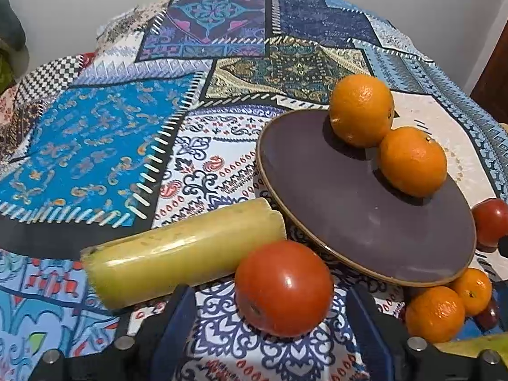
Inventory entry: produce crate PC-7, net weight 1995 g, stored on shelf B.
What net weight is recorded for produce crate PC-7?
The recorded net weight is 1995 g.
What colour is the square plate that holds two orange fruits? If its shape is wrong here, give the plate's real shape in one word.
Round
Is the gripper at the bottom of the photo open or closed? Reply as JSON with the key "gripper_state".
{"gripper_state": "open"}
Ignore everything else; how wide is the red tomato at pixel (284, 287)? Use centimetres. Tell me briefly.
Maybe 4.5 cm.
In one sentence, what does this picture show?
A gripper reaches towards a red tomato on a patterned patchwork cloth, with a pale yellow-green cylindrical piece, a dark plate holding two orange fruits, and more produce nearby.
